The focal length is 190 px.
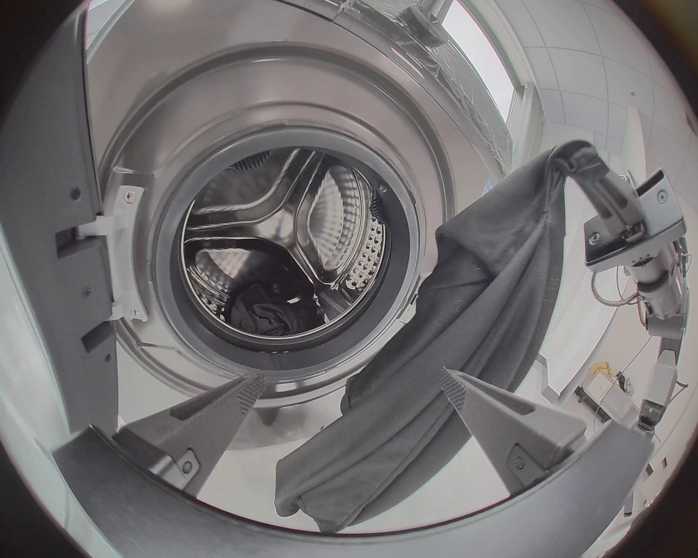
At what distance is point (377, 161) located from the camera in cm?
16.6

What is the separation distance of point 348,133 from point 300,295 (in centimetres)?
45.9

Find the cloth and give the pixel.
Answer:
[451,342]

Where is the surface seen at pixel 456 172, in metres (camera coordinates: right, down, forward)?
(0.144, -0.142, 0.212)

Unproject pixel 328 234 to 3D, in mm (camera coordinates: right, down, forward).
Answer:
(-55, -119, 513)

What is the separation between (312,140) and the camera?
0.13 m

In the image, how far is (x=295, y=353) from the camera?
0.981 feet

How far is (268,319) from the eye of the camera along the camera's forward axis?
1.298 ft

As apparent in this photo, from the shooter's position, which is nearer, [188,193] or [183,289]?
[188,193]

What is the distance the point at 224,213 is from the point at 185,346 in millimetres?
303

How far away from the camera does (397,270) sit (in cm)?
28.1

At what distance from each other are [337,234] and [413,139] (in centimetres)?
37.6

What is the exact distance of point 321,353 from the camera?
0.976ft

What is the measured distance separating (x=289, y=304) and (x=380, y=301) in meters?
0.25

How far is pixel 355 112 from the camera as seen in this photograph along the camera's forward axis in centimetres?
13.9

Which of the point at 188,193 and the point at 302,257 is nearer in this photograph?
the point at 188,193

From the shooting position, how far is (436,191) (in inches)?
8.70

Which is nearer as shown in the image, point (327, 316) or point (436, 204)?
point (436, 204)
